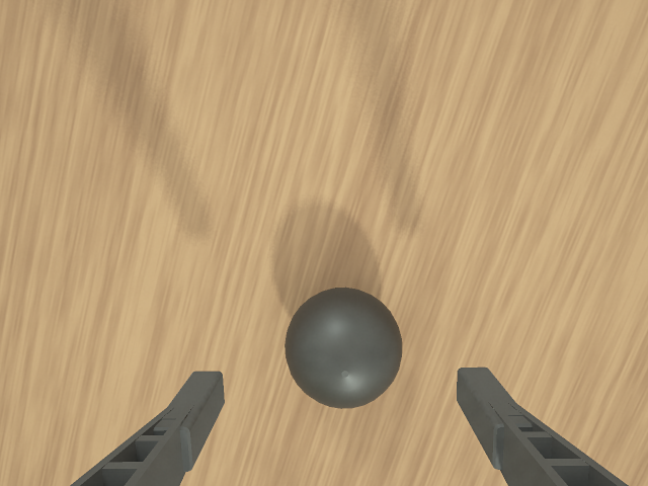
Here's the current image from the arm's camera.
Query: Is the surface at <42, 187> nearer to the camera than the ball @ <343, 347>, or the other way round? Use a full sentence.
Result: Between the ball @ <343, 347> and the surface at <42, 187>, the one that comes first in depth is the ball @ <343, 347>.
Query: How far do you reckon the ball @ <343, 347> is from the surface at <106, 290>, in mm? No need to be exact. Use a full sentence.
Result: From the ball @ <343, 347> to the surface at <106, 290> it is 99 mm.
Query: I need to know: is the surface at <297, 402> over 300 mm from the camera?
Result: No
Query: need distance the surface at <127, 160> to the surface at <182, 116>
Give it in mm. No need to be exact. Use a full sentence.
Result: Taking depth into account, the surface at <127, 160> and the surface at <182, 116> are 27 mm apart.
